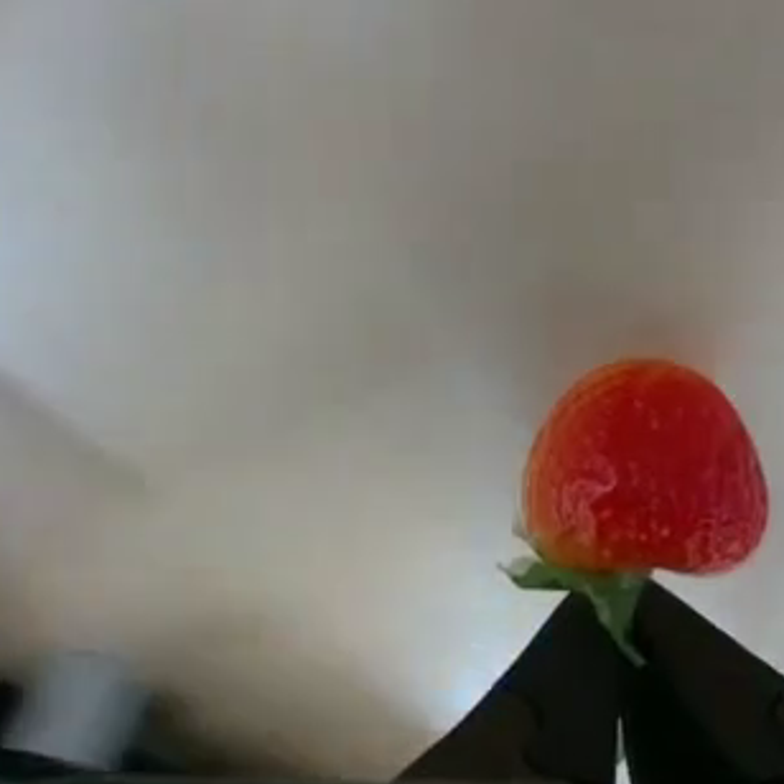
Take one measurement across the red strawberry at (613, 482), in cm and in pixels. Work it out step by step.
True size ≈ 2.5 cm
Endpoints: (548, 417), (705, 574)
Size in pixels = √((705 − 548)² + (574 − 417)²) = 222 px
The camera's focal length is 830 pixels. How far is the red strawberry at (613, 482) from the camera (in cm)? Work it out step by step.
Depth = focal length × true size ÷ size in pixels = 830 × 2.5 ÷ 222 = 9.3 cm
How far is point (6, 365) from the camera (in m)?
0.097
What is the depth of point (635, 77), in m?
0.077
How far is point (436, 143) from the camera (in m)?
0.081
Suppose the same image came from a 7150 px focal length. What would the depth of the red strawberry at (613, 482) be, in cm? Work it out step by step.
Depth = focal length × true size ÷ size in pixels = 7150 × 2.5 ÷ 222 = 80.5 cm
